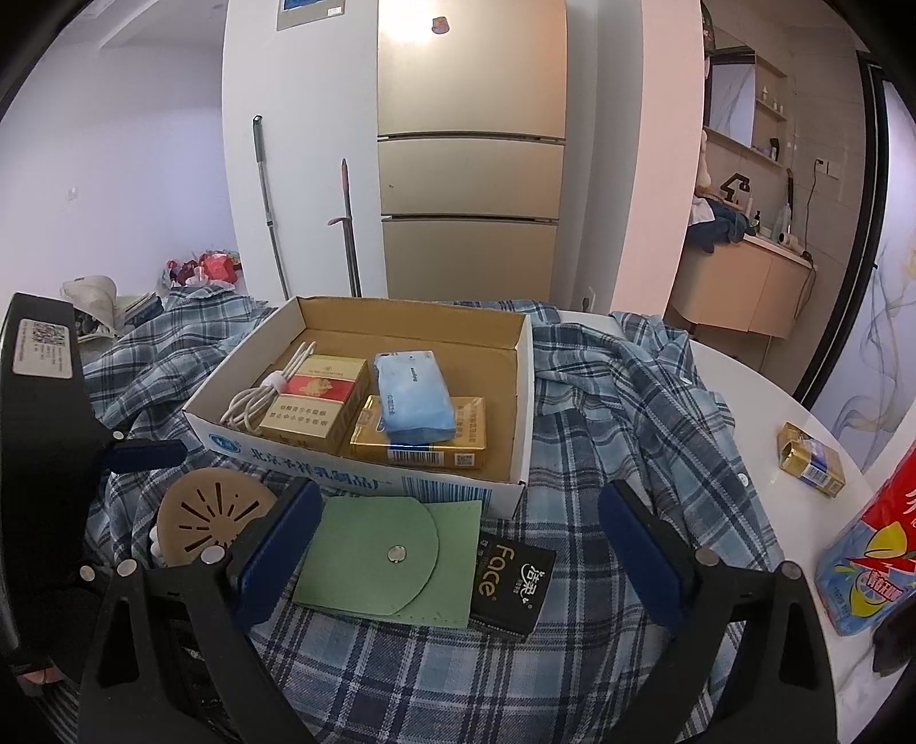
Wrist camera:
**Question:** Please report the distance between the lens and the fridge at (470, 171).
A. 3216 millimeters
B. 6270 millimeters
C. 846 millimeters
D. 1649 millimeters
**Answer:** C. 846 millimeters

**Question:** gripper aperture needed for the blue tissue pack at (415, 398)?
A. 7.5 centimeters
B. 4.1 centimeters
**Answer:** B. 4.1 centimeters

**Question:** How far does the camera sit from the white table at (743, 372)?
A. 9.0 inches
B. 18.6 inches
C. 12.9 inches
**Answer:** C. 12.9 inches

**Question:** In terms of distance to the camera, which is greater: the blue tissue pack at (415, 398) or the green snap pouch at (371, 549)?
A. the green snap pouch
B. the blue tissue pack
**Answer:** B. the blue tissue pack

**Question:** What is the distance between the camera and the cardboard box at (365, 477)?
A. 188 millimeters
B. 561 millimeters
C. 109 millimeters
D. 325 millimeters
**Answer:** A. 188 millimeters

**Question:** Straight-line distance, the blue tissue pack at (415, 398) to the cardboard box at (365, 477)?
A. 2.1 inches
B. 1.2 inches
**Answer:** A. 2.1 inches

